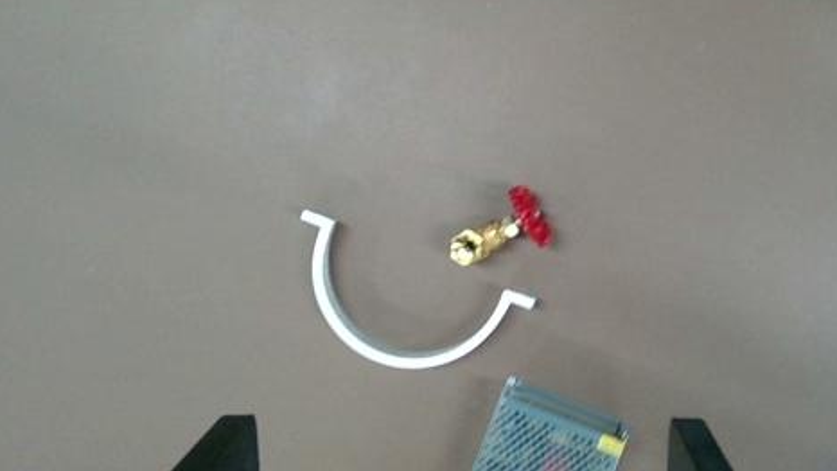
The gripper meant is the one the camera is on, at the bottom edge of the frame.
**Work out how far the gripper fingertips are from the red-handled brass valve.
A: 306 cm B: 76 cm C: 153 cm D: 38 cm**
D

